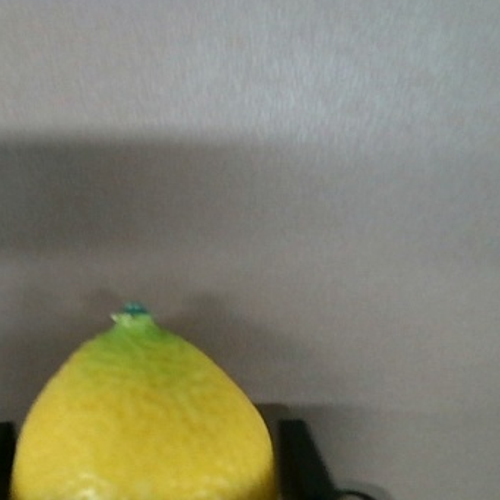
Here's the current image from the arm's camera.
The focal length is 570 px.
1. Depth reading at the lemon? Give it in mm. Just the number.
103
